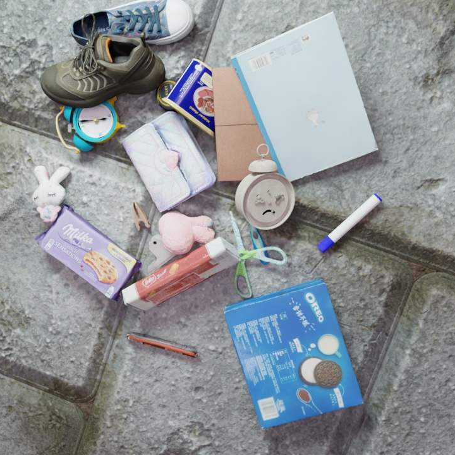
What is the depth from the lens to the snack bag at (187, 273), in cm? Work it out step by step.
Edges: (124, 303), (233, 247)
Real size across the line of sight ≈ 23.0 cm
Apparent size = √((233 - 124)² + (303 - 247)²) = 123 px
Focal length ≈ 580 px
Distance = focal length × real size / apparent size = 580 × 23.0 / 123 = 108.5 cm
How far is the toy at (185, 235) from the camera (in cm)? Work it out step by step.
Edges: (158, 233), (214, 233)
Real size across the line of sight ≈ 10.4 cm
Apparent size = 214 - 158 = 56 px
Distance = focal length × real size / apparent size = 580 × 10.4 / 56 = 107.7 cm
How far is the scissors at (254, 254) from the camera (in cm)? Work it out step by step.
Edges: (229, 210), (248, 298)
Real size across the line of sight ≈ 17.0 cm
Apparent size = √((248 - 229)² + (298 - 210)²) = 90 px
Distance = focal length × real size / apparent size = 580 × 17.0 / 90 = 109.6 cm
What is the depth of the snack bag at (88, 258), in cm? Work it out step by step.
Edges: (50, 225), (127, 284)
Real size across the line of sight ≈ 18.9 cm
Apparent size = √((127 - 50)² + (284 - 225)²) = 97 px
Distance = focal length × real size / apparent size = 580 × 18.9 / 97 = 113.0 cm
